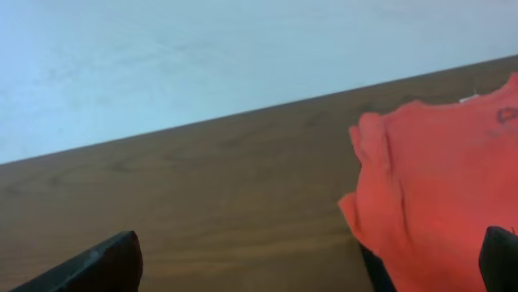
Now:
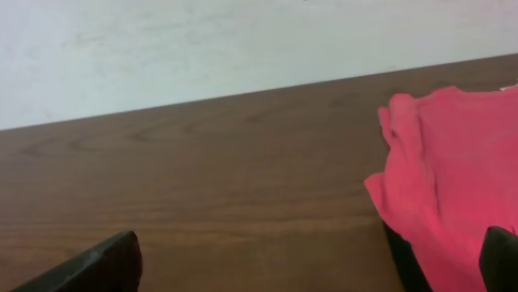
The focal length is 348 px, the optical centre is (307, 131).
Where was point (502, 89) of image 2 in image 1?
[461, 101]
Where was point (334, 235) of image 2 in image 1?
[314, 255]
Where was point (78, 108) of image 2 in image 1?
[52, 141]
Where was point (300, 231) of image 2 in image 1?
[281, 253]
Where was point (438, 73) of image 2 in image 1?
[403, 87]
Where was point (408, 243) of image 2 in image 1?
[380, 258]
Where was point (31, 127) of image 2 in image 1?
[2, 164]
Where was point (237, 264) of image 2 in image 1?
[224, 291]
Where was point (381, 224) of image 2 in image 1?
[356, 241]
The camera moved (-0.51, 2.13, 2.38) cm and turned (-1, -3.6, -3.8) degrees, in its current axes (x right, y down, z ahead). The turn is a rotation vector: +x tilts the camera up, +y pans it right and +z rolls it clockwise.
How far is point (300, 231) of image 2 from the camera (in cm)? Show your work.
Same point in image 1: (281, 253)
Lens distortion: small
Corrected for the turn = (281, 253) rotated by (1, 3.6, 3.8) degrees = (295, 245)
Disparity in y = 245 - 231 = 14 px
Pixels from centre = 245 - 131 = 114 px
Depth = (focal length * move down - pixels from centre * move ahead) / disparity = (348 * 2.13 - 114 * 2.38) / 14 = (741.24 - 271.32) / 14 = 469.92 / 14 = 33.6 cm
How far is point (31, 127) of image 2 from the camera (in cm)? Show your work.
Same point in image 1: (2, 164)
Lens distortion: small
Corrected for the turn = (2, 164) rotated by (1, 3.6, 3.8) degrees = (38, 138)
Disparity in y = 138 - 127 = 11 px
Pixels from centre = 138 - 131 = 7 px
Depth = (focal length * move down - pixels from centre * move ahead) / disparity = (348 * 2.13 - 7 * 2.38) / 11 = (741.24 - 16.66) / 11 = 724.58 / 11 = 65.9 cm
